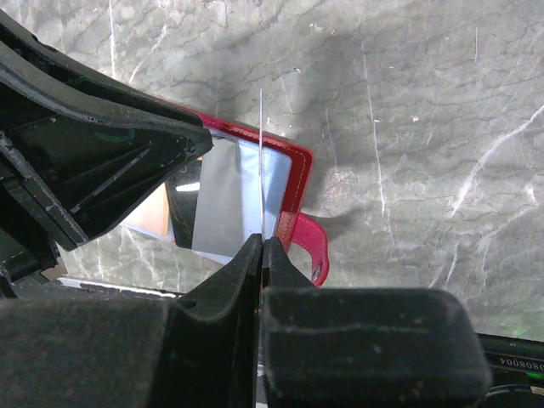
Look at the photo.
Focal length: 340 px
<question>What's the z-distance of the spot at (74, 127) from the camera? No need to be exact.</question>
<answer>Depth: 12 centimetres.</answer>
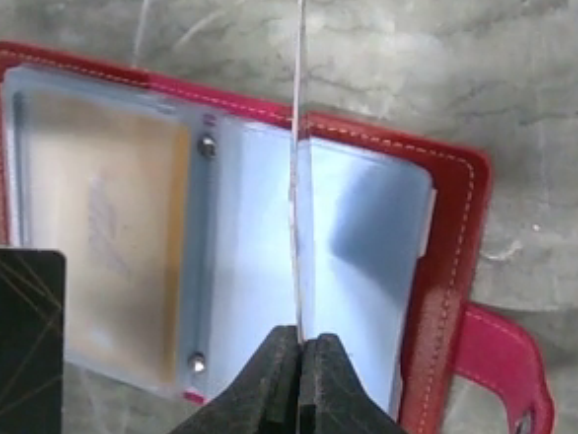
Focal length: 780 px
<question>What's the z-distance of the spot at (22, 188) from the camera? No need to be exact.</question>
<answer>Depth: 25 centimetres.</answer>
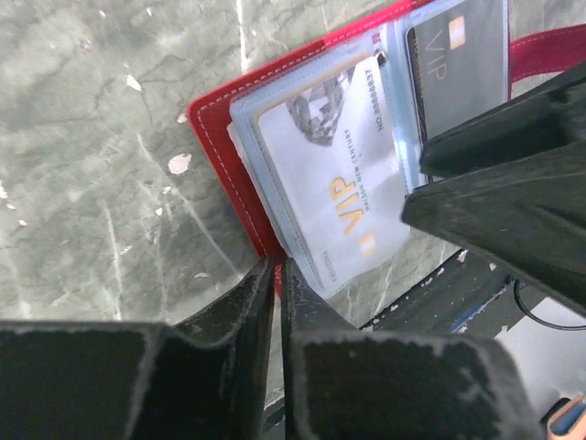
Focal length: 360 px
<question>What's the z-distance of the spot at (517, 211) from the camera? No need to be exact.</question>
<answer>Depth: 10 centimetres.</answer>
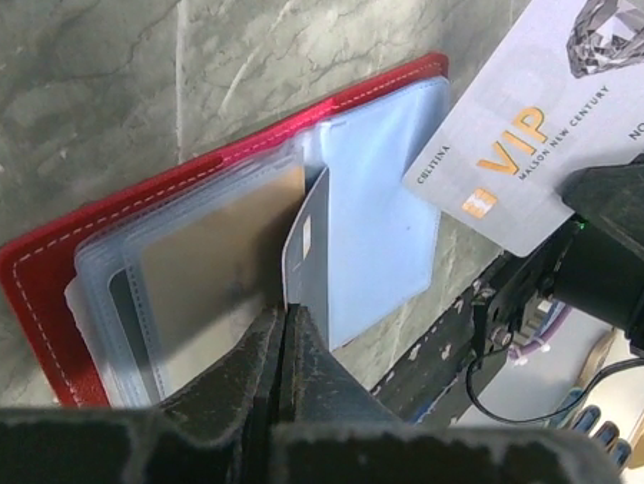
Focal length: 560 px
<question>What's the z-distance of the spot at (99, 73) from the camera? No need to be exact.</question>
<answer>Depth: 11 centimetres.</answer>
